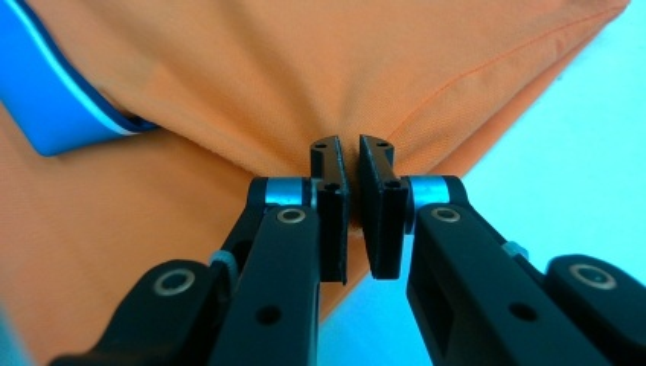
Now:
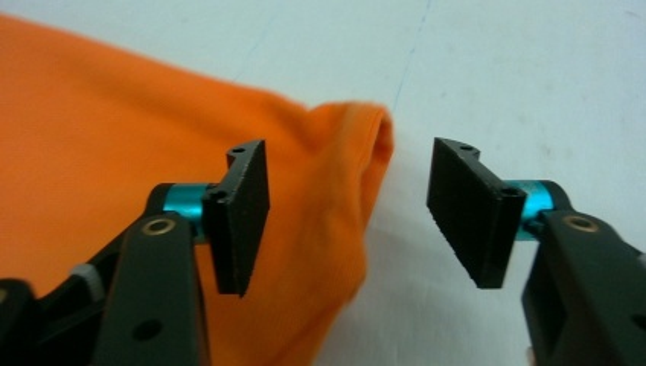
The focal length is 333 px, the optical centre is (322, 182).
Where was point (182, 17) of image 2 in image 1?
out of view
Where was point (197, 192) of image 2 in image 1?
on the gripper
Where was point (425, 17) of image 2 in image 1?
out of view
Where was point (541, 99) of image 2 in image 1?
out of view
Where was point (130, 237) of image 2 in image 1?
on the gripper
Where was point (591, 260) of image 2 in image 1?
on the gripper
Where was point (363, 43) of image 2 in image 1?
out of view
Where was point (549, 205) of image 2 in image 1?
on the gripper
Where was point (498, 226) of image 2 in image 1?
on the gripper
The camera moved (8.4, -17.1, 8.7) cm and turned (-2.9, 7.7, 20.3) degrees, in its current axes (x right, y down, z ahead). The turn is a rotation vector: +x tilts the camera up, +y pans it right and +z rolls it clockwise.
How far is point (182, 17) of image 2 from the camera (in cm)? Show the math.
Match in image 1: out of view, so can't triangulate
Depth ≈ 16.9 cm
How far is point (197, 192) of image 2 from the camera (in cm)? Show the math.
Match in image 1: it moves with the camera, so can't triangulate
Depth ≈ 8.1 cm
